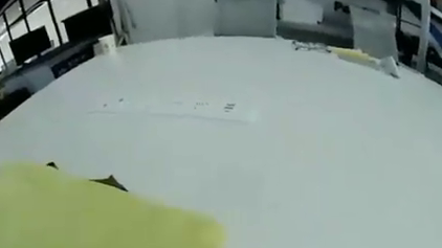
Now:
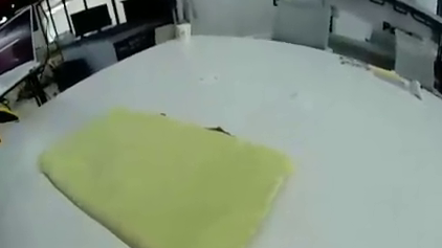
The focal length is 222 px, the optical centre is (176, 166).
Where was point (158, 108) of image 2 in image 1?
[44, 162]
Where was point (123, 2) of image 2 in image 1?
[63, 21]
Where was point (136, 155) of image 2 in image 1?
out of view
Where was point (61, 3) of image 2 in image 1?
[5, 31]
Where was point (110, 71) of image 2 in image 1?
[24, 107]
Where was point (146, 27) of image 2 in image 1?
[84, 45]
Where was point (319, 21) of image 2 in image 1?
[265, 9]
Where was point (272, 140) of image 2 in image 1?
[186, 206]
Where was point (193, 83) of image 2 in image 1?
[95, 113]
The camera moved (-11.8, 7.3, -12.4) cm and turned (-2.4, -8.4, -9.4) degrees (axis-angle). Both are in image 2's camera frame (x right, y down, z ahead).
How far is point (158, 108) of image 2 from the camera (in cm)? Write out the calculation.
Match in image 1: (44, 162)
Lens distortion: too large to triangulate
Depth ≈ 45.3 cm
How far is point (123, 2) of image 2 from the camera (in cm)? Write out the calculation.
Match in image 1: (63, 21)
Lens distortion: too large to triangulate
Depth ≈ 308.7 cm
